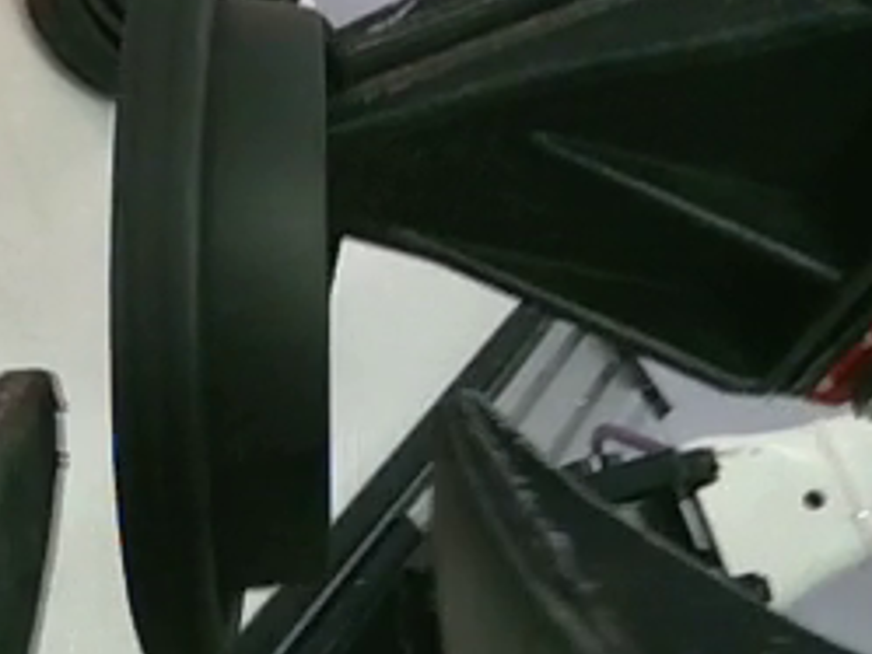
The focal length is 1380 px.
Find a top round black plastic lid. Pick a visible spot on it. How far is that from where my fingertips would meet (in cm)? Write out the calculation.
Where the fingertips would meet: pixel (240, 412), depth ≈ 14.9 cm
Top round black plastic lid: pixel (218, 271), depth ≈ 13.6 cm
Forward = object depth - fingertip depth = 13.6 - 14.9 = -1.3 cm
Right of the fingertips ≈ -0.2 cm
Down from the fingertips ≈ -1.5 cm
Distance = sqrt(forward^2 + right^2 + down^2) = sqrt((-1.3)^2 + (-0.2)^2 + (-1.5)^2) = 2.0 cm
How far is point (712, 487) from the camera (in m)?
0.476
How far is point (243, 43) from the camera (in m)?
0.150
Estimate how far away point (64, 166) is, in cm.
57.0
